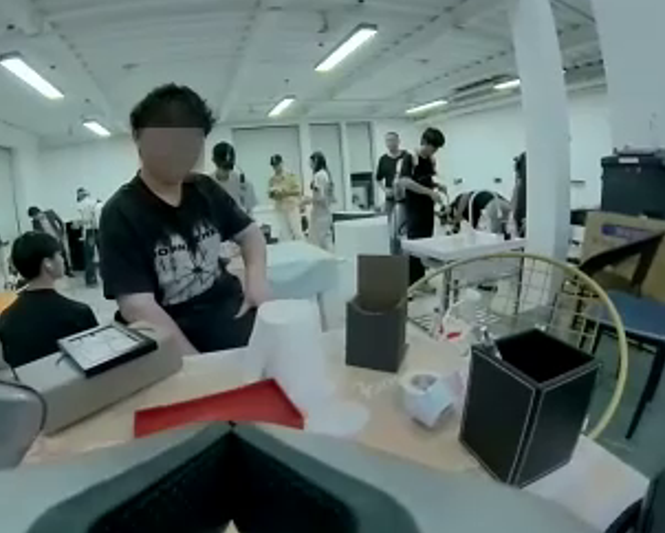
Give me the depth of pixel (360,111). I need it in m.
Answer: 4.95
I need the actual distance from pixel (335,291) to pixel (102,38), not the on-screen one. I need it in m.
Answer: 2.98
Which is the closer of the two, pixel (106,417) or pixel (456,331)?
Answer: pixel (106,417)
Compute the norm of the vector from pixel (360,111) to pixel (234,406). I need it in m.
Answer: 5.25
